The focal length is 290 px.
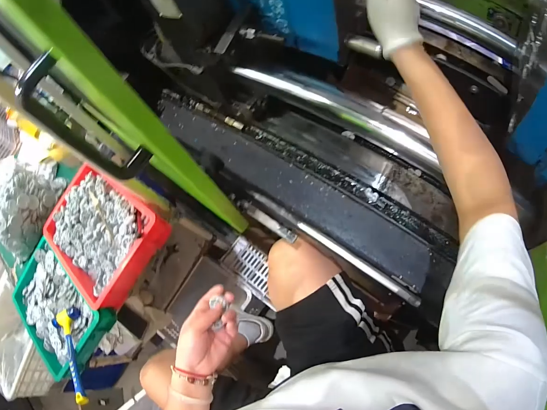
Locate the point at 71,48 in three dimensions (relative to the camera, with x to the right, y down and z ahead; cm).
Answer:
(-14.4, -11.6, 15.0)

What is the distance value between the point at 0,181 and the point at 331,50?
901mm

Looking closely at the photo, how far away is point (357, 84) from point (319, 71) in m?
0.115

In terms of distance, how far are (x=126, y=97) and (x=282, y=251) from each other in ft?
1.334

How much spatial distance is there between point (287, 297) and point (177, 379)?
0.245 meters

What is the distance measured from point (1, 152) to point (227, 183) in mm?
2508

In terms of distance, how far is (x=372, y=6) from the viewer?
0.248 meters

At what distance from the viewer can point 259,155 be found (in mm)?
616

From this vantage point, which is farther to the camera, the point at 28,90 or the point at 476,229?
the point at 476,229

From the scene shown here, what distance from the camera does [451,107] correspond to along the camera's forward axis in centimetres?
25.4

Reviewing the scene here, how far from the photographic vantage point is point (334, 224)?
0.544m

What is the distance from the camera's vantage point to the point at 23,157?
0.817 metres

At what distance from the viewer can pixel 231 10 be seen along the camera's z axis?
1.341ft

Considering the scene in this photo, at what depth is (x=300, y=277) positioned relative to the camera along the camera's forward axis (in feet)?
1.651

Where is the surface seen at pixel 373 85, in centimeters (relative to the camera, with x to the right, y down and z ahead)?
(29.7, -33.3, 74.0)

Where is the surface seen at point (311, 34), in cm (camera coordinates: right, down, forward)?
(7.5, -28.7, 42.8)

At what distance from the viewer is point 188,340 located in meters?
0.347

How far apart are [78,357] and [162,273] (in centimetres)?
40.7

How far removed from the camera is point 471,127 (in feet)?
0.822
